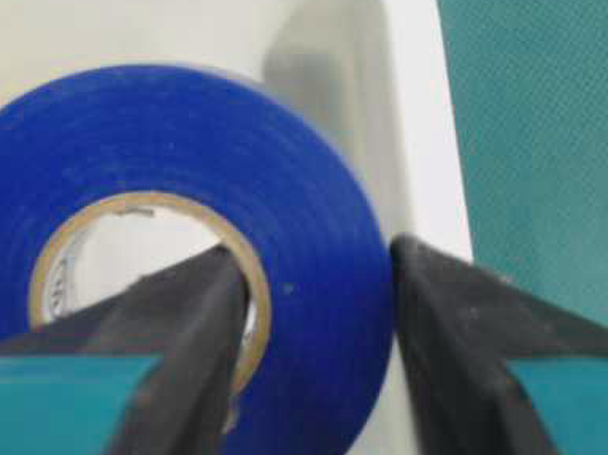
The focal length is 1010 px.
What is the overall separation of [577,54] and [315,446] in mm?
108

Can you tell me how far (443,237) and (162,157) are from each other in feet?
0.207

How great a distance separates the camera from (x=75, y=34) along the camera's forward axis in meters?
0.217

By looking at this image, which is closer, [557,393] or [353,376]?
[557,393]

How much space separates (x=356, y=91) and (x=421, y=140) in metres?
0.030

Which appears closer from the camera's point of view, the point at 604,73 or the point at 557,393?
the point at 557,393

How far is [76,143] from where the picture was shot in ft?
0.455

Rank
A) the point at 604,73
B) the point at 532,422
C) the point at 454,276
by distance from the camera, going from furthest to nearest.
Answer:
the point at 604,73, the point at 454,276, the point at 532,422

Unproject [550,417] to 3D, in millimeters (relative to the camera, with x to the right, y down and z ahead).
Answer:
(22, 17, 90)

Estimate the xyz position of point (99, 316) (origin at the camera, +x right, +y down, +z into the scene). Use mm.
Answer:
(-25, 11, 121)

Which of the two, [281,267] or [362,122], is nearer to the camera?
[281,267]

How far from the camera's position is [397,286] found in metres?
0.153

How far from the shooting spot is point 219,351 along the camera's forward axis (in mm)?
123

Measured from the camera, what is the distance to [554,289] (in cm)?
20.7

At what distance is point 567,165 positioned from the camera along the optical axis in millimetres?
209

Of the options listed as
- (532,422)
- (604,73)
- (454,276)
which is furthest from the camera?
(604,73)

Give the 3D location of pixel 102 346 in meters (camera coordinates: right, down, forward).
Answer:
(-0.022, 0.013, 0.109)

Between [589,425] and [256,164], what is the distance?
2.55 inches

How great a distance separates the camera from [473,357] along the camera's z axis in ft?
0.343

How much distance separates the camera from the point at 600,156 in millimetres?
208

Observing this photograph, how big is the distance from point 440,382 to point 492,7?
0.114m

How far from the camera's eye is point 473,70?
0.214 m
